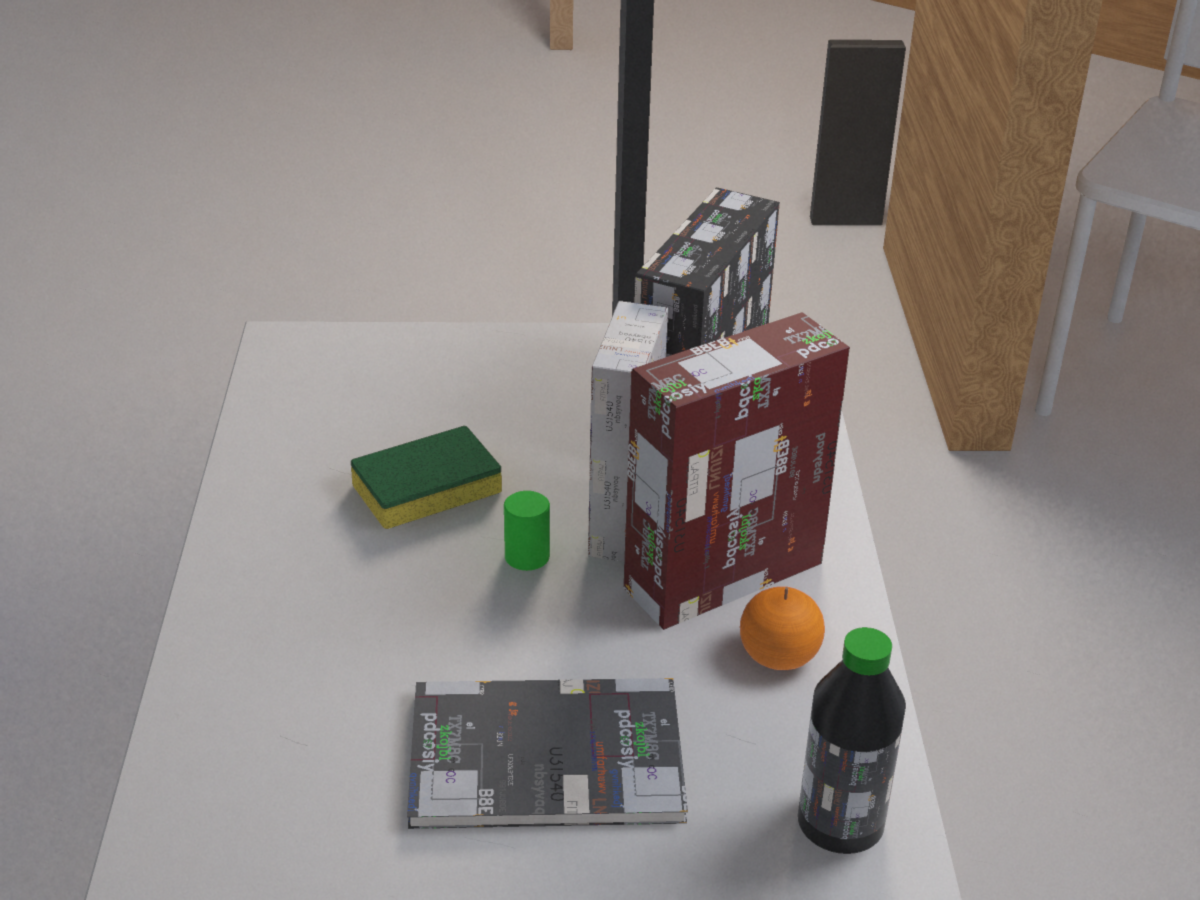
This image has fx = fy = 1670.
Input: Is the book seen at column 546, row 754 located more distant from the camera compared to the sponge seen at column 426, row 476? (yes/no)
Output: No.
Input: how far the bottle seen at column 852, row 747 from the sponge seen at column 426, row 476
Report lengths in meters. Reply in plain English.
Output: I get 0.49 metres.
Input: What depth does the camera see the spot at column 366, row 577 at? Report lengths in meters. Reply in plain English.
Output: Its depth is about 1.34 metres.
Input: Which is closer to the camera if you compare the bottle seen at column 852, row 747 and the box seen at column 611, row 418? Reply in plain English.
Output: The bottle is nearer.
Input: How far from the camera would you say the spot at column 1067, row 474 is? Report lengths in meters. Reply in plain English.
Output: Maybe 2.83 metres.
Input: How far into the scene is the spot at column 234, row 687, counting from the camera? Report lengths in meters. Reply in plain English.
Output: It's 1.23 metres away.
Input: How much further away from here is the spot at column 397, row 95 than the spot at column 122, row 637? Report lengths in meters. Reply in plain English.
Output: Something like 1.55 metres.
